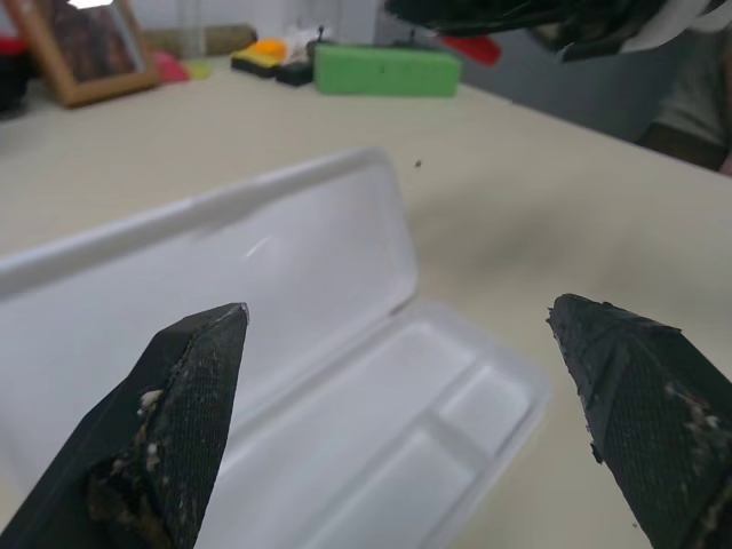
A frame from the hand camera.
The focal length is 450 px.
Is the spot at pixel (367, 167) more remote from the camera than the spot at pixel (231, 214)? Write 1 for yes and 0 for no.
1
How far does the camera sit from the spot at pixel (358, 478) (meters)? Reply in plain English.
It's 0.183 m away.
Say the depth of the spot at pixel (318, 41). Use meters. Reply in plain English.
I'd estimate 0.668 m.
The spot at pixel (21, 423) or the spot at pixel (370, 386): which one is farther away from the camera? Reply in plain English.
Looks like the spot at pixel (370, 386).
